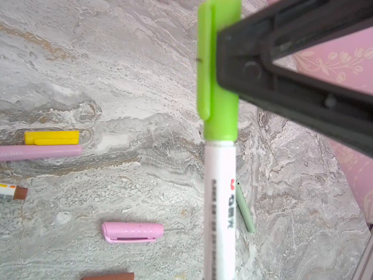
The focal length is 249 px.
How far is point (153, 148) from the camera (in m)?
0.290
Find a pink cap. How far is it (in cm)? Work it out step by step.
Pixel: (132, 233)
Edge pixels: (102, 232), (163, 233)
Size in pixels = sqrt((163 - 102)**2 + (233 - 232)**2) = 61 px
Physical size ~ 5.7 cm
Distance from the camera = focal length * physical size / size in pixels = 249 * 5.7 / 61 = 23.3 cm
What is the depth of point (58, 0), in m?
0.270
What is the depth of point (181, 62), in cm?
36.3
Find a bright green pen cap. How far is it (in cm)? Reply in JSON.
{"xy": [217, 90], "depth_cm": 7.4}
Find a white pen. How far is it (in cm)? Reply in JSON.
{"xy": [217, 205], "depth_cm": 7.6}
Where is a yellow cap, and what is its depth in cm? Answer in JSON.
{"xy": [52, 136], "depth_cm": 21.8}
